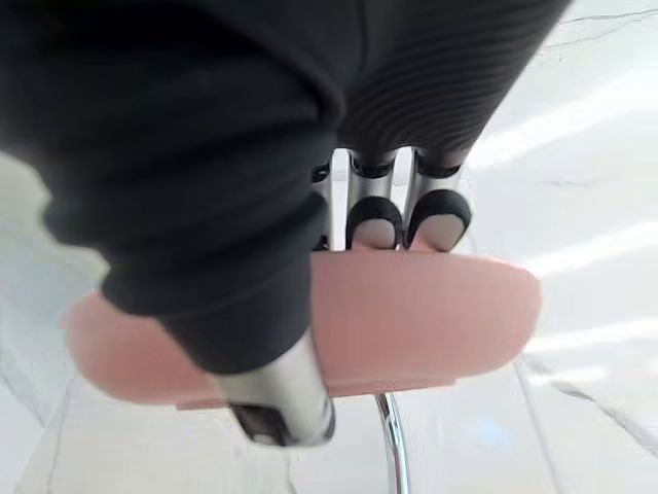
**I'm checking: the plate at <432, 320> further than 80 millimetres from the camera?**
yes

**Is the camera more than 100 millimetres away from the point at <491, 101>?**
no

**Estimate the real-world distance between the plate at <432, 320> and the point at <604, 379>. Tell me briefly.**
Looks like 374 millimetres.

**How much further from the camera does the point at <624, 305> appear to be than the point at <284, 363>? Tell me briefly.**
Around 288 millimetres deeper.

